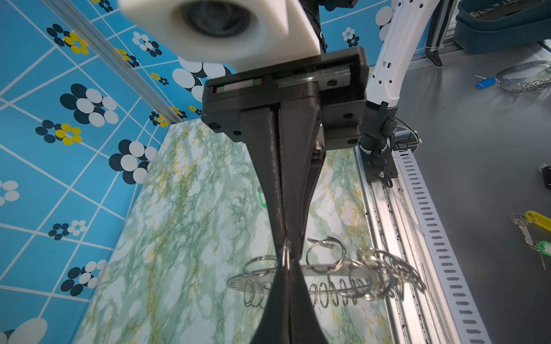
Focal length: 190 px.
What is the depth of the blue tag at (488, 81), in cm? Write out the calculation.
Physical size ≈ 5.5 cm
Endpoints: (476, 87), (496, 79)
Apparent size = √((496 - 476)² + (87 - 79)²) = 22 px
Distance = focal length · physical size / apparent size = 190 · 5.5 / 22 = 47.5 cm
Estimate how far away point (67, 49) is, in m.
0.534
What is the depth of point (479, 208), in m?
0.381
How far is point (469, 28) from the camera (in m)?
0.553
